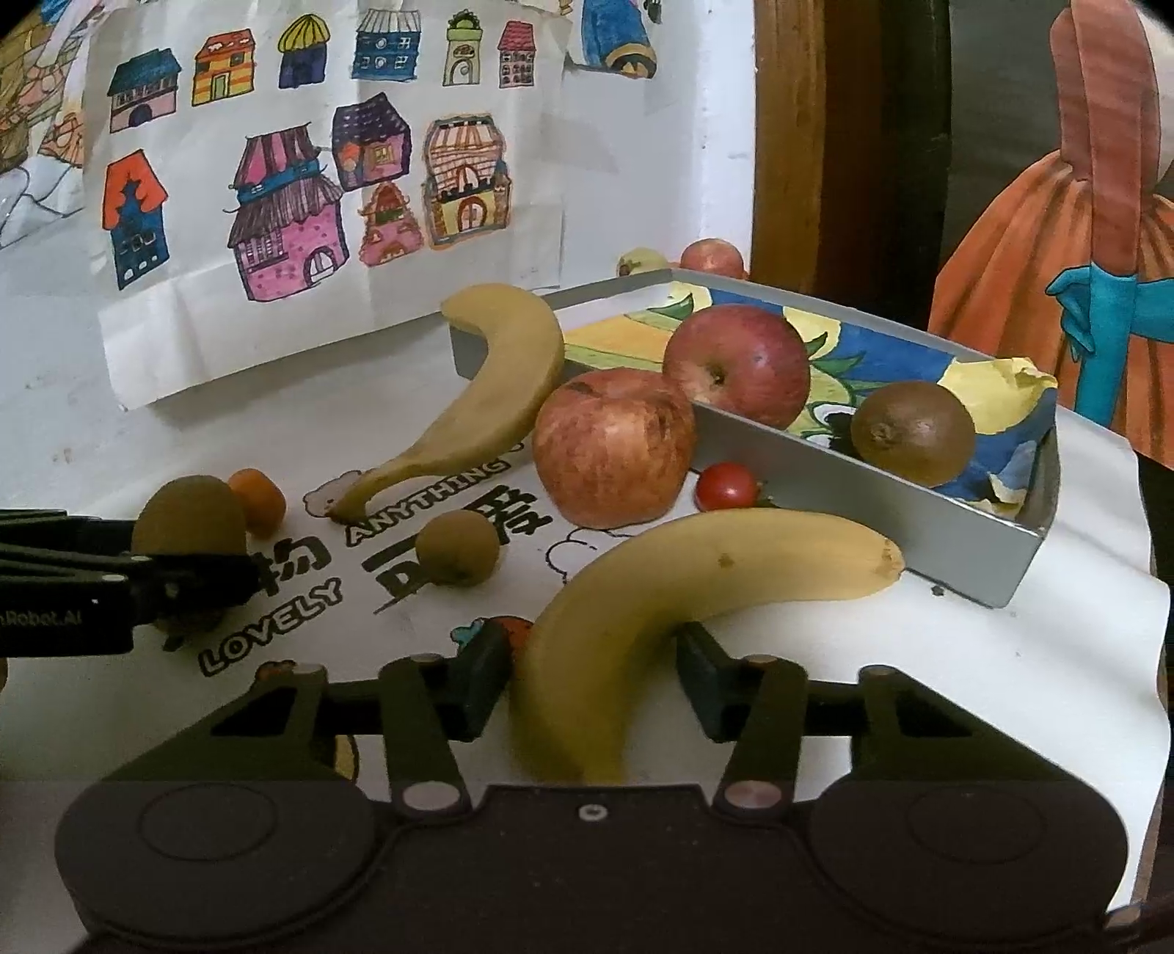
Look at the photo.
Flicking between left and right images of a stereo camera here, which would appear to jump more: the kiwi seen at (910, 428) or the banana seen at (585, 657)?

the banana

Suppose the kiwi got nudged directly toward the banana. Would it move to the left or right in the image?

left

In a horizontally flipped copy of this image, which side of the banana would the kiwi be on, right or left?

left

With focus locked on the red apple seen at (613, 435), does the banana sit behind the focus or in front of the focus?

in front of the focus

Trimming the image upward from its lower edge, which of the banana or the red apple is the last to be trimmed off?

the red apple

